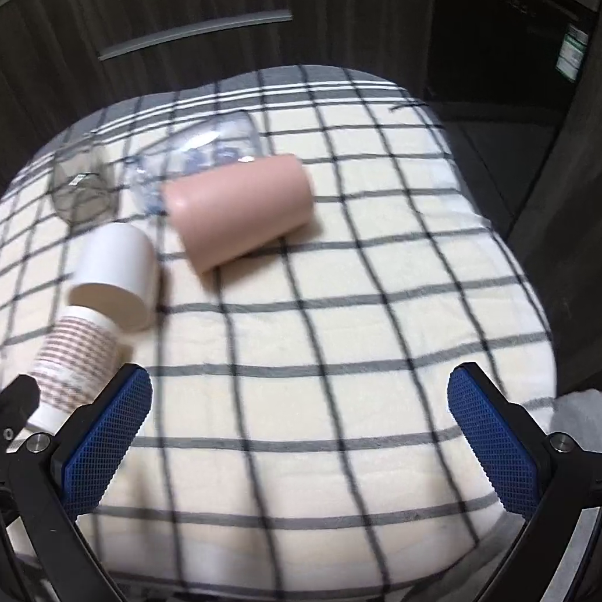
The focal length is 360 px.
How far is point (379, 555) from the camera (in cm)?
15.8
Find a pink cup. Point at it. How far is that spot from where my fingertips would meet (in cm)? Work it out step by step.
Where the fingertips would meet: pixel (302, 363), depth ≈ 12.9 cm
Pink cup: pixel (224, 212), depth ≈ 24.0 cm
Ahead = object depth − fingertip depth = 24.0 − 12.9 = 11.1 cm
Right of the fingertips ≈ -5.2 cm
Down from the fingertips ≈ -7.2 cm
Distance = √(ahead² + right² + down²) = √(11.1² + (-5.2)² + (-7.2)²) = 14.2 cm
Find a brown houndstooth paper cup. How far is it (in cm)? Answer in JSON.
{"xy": [75, 361], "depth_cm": 18.8}
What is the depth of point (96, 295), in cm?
21.4
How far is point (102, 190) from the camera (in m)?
0.31
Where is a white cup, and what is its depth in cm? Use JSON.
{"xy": [114, 280], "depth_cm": 21.1}
